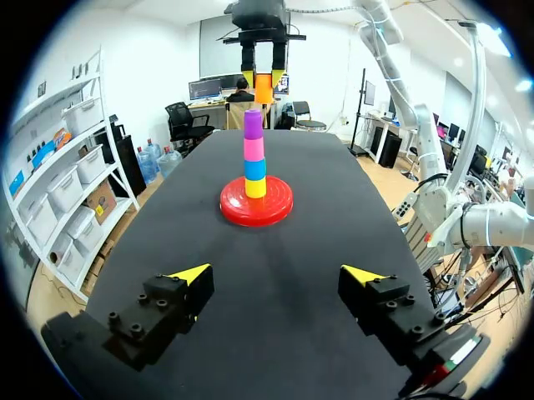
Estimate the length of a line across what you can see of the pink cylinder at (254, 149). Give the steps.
Physical span ≈ 4.3 cm
Edge pixels: (254, 139), (254, 161)
Span in the image = 161 - 139 = 22 px
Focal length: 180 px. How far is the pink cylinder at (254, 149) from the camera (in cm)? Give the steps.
Distance from the camera = focal length * physical span / span in the image = 180 * 4.3 / 22 = 35.2 cm
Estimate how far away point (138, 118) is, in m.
1.587
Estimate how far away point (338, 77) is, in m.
2.490
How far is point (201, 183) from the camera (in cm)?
48.0
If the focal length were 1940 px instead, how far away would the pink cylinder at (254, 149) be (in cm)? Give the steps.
Distance from the camera = focal length * physical span / span in the image = 1940 * 4.3 / 22 = 379.2 cm
